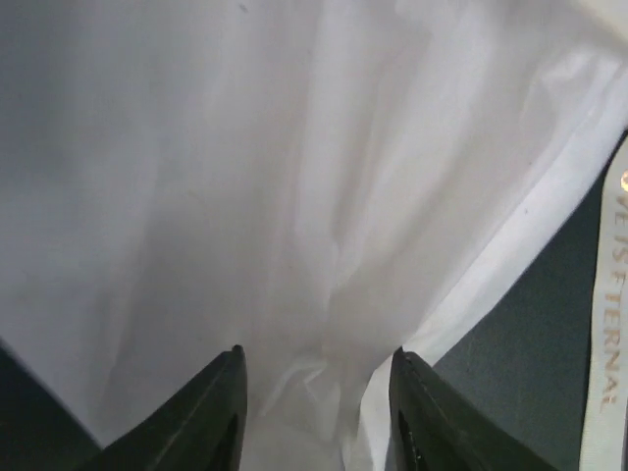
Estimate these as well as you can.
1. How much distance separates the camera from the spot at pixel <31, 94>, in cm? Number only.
11.3
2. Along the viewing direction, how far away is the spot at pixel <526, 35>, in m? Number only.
0.168
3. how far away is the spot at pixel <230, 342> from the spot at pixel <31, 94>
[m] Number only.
0.097
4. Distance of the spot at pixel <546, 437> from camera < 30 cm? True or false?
True.
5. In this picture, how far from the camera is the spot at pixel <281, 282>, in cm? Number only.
13.6
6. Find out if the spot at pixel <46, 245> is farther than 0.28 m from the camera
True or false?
False.
